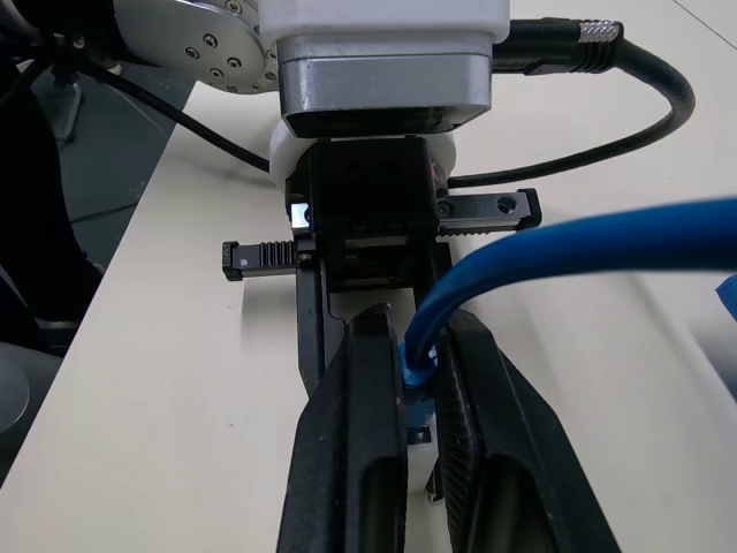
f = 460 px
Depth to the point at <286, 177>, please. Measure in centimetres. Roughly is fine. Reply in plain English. In camera coordinates, the point at <286, 177> has a depth of 15 cm.
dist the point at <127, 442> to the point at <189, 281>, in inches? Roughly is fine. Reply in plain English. Going straight from the point at <127, 442> to the point at <189, 281> covers 3 in.
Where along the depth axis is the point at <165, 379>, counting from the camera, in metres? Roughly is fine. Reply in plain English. The z-distance from the camera to the point at <165, 379> is 0.16 m.
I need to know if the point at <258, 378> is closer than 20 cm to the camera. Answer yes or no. Yes
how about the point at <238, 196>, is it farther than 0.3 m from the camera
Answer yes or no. No
